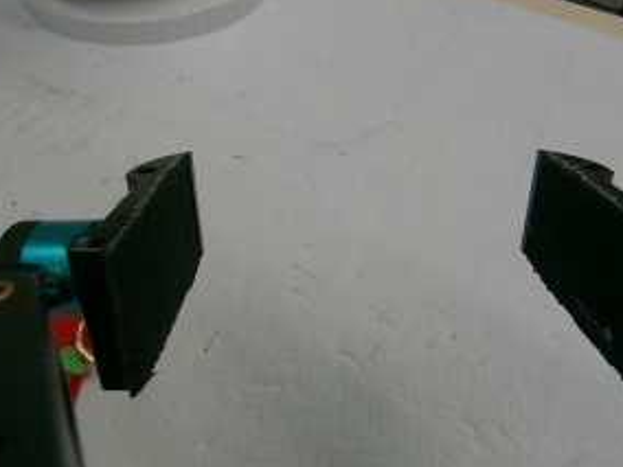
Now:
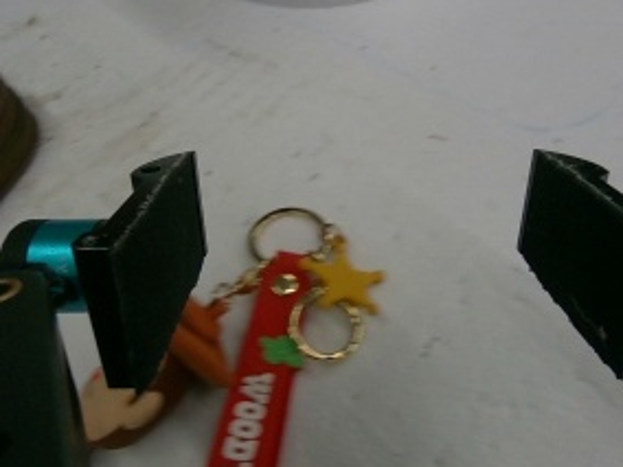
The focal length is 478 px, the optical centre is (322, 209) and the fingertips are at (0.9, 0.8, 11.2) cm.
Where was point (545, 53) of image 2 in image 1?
[341, 80]
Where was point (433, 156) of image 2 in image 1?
[233, 174]
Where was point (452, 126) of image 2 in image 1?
[254, 146]
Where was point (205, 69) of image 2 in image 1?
[21, 104]
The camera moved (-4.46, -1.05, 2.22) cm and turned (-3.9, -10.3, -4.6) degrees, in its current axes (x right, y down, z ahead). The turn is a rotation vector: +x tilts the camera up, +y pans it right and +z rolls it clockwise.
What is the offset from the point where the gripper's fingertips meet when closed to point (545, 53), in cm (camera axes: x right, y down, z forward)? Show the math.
In image 1: (341, 80)
Lens distortion: small
Corrected for the turn = (341, 80) rotated by (3.9, 10.3, 4.6) degrees = (442, 46)
Shift in x = 442 - 545 = -103 px
Pixels from centre = 442 - 322 = 120 px
Depth = (focal length * move right - pixels from centre * move ahead) / shift = (478 * (-4.46) - 120 * 2.22) / (-103) = (-2131.88 - 266.4) / (-103) = -2398.28 / (-103) = 23.3 cm
Right of the camera = (x - centre x) * depth / focal length = (545 - 322) * 23.3 / 478 = 10.9 cm
Down from the camera = (y - centre y) * depth / focal length = (53 - 209) * 23.3 / 478 = -7.6 cm
Offset = (right, down, depth) - fingertips = (10.9, -7.6, 23.3) - (0.9, 0.8, 11.2) = (10.0, -8.4, 12.1) cm
Is that point where the fingertips would close? no
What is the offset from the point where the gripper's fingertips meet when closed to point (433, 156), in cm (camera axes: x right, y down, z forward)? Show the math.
In image 1: (233, 174)
Lens distortion: small
Corrected for the turn = (233, 174) rotated by (3.9, 10.3, 4.6) degrees = (324, 138)
Shift in x = 324 - 433 = -109 px
Pixels from centre = 324 - 322 = 2 px
Depth = (focal length * move right - pixels from centre * move ahead) / shift = (478 * (-4.46) - 2 * 2.22) / (-109) = (-2131.88 - 4.44) / (-109) = -2136.32 / (-109) = 19.6 cm
Right of the camera = (x - centre x) * depth / focal length = (433 - 322) * 19.6 / 478 = 4.6 cm
Down from the camera = (y - centre y) * depth / focal length = (156 - 209) * 19.6 / 478 = -2.2 cm
Offset = (right, down, depth) - fingertips = (4.6, -2.2, 19.6) - (0.9, 0.8, 11.2) = (3.7, -3.0, 8.4) cm
Is that point where the fingertips would close? no
